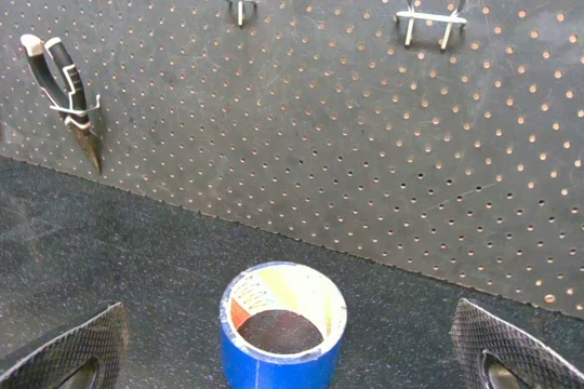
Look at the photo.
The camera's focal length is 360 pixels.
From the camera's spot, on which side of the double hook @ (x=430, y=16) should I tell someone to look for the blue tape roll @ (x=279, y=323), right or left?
left
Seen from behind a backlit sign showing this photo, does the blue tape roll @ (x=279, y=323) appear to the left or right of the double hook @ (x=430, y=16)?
right
